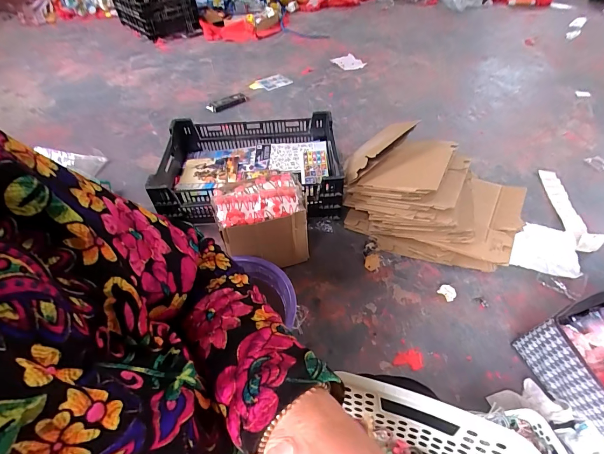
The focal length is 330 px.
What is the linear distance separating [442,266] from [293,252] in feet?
1.487

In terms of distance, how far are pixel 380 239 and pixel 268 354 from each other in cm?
84.3

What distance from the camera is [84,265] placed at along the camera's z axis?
0.180 m

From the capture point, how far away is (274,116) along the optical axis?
1608mm

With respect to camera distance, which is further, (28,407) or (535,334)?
(535,334)

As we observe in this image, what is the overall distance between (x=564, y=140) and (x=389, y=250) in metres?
1.041

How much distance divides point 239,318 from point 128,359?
0.080m

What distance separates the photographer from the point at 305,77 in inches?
74.48

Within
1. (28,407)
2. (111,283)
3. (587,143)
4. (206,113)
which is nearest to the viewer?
(28,407)

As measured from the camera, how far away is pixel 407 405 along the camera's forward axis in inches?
11.11

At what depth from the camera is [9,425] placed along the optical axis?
140 millimetres

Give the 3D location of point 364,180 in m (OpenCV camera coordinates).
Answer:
(0.195, -0.143, 1.016)

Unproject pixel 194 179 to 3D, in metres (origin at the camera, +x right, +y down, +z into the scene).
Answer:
(-0.402, -0.175, 1.214)

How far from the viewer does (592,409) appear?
2.021 ft

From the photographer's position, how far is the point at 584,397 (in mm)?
625

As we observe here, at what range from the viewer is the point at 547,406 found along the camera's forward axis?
693 mm

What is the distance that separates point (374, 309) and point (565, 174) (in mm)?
999

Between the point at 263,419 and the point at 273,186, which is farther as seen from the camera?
the point at 273,186

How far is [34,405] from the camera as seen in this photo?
0.470 ft

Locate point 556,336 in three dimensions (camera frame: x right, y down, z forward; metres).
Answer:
(0.516, 0.221, 0.661)

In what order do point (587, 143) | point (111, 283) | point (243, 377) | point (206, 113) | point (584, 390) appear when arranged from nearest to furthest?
point (111, 283), point (243, 377), point (584, 390), point (587, 143), point (206, 113)

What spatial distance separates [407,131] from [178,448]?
3.184ft

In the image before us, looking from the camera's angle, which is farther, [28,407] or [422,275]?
[422,275]
